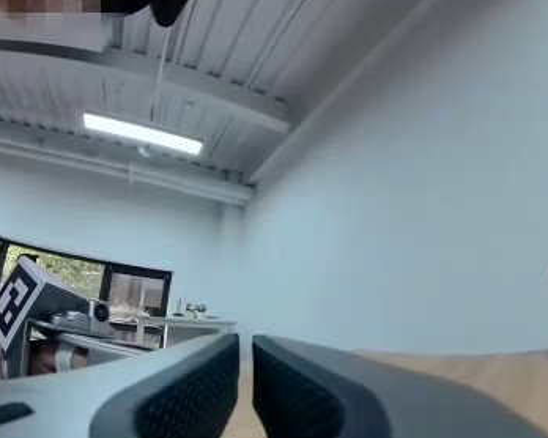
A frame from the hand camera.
Tell me whether the point at (x=251, y=230) is closer to the camera than the point at (x=397, y=25). Write 1 for yes and 0 for no. 0
Would you say the point at (x=322, y=131) sits under 5 m away from the camera? Write 1 for yes and 0 for no. 1
closer to camera: the point at (x=418, y=71) or the point at (x=189, y=111)? The point at (x=418, y=71).
Let me know the depth of the point at (x=347, y=197). A rough figure will do. About 1.8 m.
